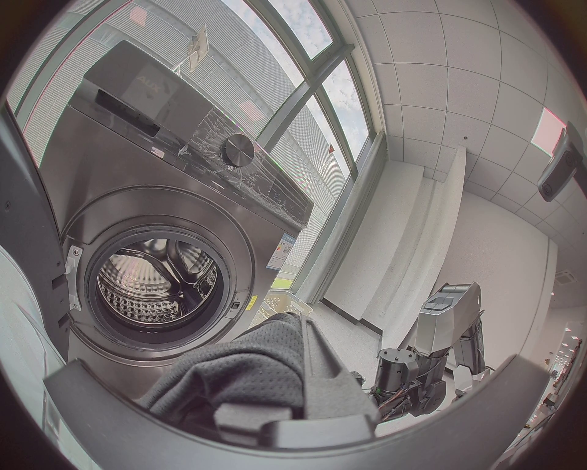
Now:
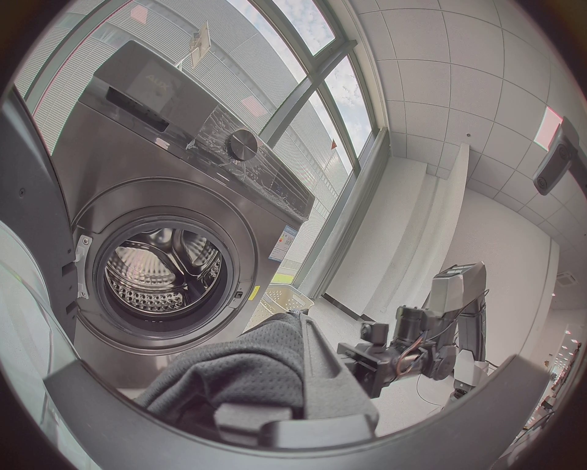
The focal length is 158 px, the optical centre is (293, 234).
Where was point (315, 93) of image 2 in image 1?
[312, 97]
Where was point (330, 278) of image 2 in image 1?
[329, 282]
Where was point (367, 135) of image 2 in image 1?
[364, 139]
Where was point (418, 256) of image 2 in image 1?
[416, 259]
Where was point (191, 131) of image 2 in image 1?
[184, 136]
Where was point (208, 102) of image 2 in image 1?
[202, 106]
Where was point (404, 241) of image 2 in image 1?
[402, 244]
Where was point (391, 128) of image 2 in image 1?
[388, 131]
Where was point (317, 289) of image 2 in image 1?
[315, 294]
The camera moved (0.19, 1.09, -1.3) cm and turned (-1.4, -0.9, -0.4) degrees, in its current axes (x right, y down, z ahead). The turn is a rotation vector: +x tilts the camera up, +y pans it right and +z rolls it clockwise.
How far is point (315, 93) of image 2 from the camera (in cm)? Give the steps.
Match in image 1: (312, 97)
Lens distortion: too large to triangulate
Estimated depth ≈ 112.5 cm
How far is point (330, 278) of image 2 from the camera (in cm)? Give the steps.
Match in image 1: (329, 282)
Lens distortion: small
With the camera's turn undone = (329, 282) rotated by (1.4, 0.9, 0.4) degrees = (331, 278)
Parallax in x = 331 - 330 = 1 px, too small to triangulate
Estimated depth ≈ 233.6 cm
